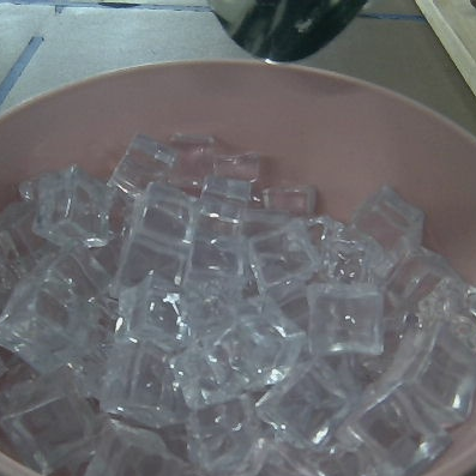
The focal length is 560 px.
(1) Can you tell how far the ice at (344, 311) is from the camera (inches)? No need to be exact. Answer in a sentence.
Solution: The camera is separated from the ice at (344, 311) by 8 in.
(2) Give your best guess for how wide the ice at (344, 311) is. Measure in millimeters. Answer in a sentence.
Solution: To fit around the ice at (344, 311), the fingers should spread 25 mm.
